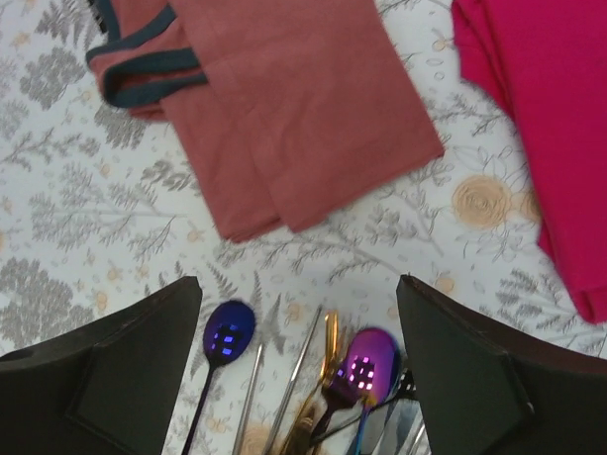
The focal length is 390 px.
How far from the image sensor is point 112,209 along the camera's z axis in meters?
0.35

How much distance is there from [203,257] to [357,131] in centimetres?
16.3

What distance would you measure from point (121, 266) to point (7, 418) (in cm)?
31.7

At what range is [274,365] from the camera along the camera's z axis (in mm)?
314

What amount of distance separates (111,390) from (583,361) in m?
0.09

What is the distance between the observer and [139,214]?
0.34 m

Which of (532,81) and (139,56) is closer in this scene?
(532,81)

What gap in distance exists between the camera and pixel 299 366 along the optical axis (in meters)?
0.31

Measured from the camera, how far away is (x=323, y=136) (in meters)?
0.29

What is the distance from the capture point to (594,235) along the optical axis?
0.24m

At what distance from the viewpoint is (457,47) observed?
281mm

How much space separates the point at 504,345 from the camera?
0.08m

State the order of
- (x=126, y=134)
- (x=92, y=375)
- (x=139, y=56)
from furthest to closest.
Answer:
(x=126, y=134) > (x=139, y=56) > (x=92, y=375)

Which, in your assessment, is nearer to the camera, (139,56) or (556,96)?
(556,96)

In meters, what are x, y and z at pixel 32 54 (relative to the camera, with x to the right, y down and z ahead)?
(-0.262, -0.167, 0.373)

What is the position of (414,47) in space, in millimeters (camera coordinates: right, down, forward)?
(84, -136, 295)

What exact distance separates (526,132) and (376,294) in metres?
0.15

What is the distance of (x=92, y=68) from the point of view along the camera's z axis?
316 mm

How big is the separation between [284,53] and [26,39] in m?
0.27

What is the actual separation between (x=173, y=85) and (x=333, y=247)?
0.18 metres

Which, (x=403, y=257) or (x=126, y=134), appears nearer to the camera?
(x=403, y=257)

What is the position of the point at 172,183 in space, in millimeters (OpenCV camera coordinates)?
(-113, -38, 337)

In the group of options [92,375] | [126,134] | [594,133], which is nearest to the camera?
[92,375]
